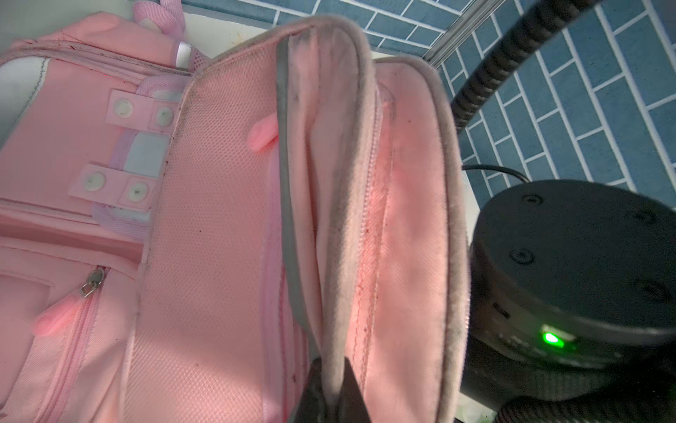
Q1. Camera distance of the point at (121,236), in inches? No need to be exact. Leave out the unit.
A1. 8

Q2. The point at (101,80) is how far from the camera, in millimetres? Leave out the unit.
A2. 241

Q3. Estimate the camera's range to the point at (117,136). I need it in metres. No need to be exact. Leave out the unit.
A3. 0.23

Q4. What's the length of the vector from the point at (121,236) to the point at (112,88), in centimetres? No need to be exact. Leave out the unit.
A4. 15

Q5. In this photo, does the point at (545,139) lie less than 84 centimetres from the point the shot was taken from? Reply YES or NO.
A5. YES

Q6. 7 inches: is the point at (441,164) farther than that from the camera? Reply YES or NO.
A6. NO

